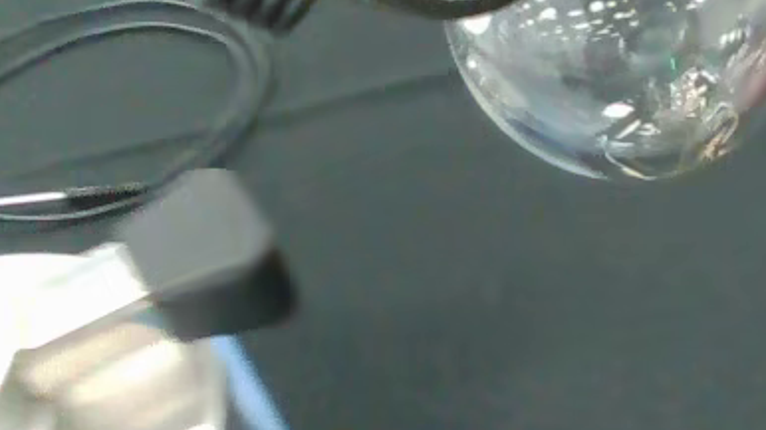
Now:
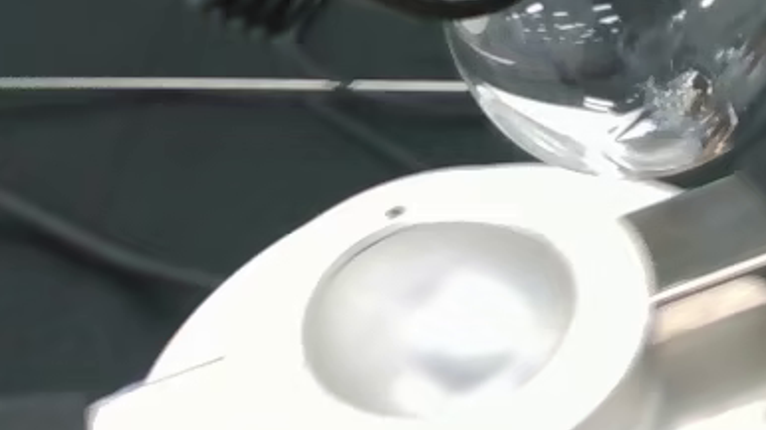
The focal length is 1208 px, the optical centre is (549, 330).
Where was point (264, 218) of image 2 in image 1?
out of view
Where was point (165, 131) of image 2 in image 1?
out of view
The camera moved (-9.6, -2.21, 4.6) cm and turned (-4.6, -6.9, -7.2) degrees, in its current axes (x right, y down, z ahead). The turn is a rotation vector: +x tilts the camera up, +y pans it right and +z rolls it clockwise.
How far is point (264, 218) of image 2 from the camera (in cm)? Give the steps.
Same point in image 1: out of view, so can't triangulate
Depth ≈ 41.5 cm
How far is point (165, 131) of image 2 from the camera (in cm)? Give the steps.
Same point in image 1: out of view, so can't triangulate
Depth ≈ 45.3 cm
